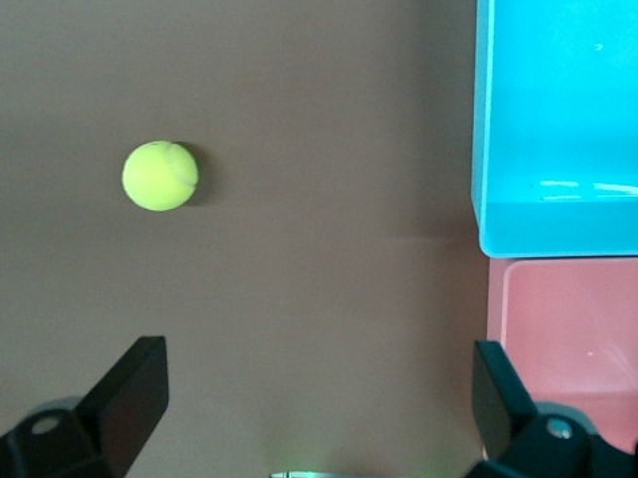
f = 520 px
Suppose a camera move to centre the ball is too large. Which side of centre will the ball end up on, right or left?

Right

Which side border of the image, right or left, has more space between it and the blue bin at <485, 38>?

Left

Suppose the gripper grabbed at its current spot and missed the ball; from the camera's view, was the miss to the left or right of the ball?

Right

